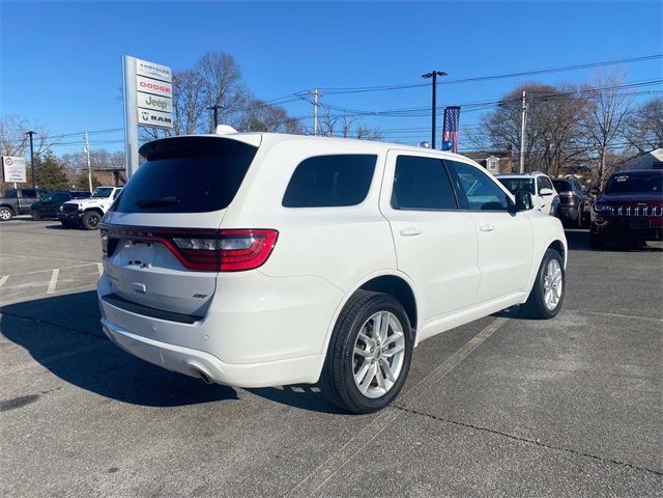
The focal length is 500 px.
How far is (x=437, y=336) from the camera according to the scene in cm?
498

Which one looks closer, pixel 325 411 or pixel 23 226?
pixel 325 411

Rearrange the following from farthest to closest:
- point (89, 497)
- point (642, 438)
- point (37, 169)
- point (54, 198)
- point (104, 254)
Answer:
1. point (37, 169)
2. point (54, 198)
3. point (104, 254)
4. point (642, 438)
5. point (89, 497)

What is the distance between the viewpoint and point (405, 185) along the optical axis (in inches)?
148

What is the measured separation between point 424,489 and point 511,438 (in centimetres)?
77

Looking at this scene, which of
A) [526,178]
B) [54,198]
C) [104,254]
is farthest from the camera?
[54,198]

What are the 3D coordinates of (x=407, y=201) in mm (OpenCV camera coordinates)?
(557, -345, 3691)

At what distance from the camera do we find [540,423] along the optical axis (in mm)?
3154

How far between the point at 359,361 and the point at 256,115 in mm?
47809

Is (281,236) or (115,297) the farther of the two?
(115,297)

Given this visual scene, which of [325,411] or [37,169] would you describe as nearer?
[325,411]

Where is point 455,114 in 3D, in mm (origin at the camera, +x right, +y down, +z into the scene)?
(6424, -6962, 26172)

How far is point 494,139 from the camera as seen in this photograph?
52344 mm

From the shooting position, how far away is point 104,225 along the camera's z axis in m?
3.55

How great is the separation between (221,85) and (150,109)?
1483 inches

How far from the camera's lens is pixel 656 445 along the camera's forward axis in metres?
2.87

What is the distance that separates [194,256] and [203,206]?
0.29 meters

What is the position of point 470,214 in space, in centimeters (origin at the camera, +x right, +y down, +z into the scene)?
(117, -29, 425)

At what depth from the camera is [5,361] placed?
447 cm

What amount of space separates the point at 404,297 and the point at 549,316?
8.85 ft

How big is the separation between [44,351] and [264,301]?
3.17 metres

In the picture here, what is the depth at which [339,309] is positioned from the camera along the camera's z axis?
302cm

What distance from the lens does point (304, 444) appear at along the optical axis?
296 cm
